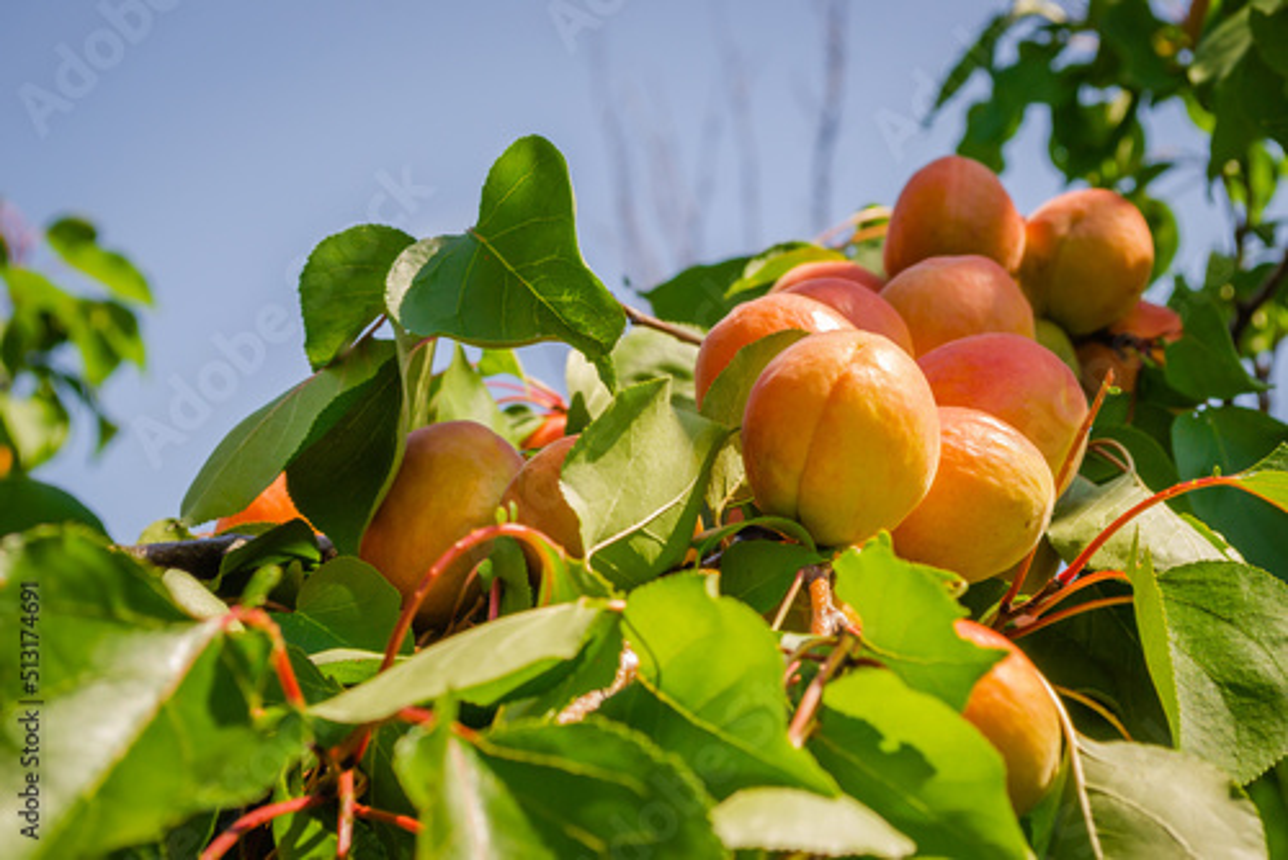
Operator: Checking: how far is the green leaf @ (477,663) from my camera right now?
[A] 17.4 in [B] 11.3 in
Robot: B
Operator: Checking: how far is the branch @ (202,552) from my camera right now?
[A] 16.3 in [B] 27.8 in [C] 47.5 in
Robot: A
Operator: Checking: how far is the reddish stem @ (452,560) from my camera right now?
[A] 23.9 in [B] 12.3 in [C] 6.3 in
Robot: B
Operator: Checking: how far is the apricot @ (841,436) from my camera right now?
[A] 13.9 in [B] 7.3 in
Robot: A
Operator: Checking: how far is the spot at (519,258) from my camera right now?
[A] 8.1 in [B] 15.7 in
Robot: B
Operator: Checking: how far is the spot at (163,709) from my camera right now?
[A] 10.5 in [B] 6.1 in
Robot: A
